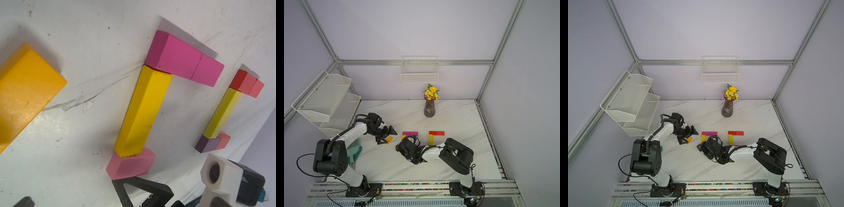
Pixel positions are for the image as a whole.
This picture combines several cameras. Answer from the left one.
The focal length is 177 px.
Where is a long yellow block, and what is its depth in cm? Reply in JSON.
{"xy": [144, 111], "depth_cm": 17.0}
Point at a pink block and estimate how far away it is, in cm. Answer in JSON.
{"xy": [130, 164], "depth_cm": 19.7}
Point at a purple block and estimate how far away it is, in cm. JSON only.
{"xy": [207, 145], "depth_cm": 31.8}
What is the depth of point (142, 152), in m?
0.208
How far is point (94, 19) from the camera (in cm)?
11.6
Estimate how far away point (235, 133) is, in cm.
44.3
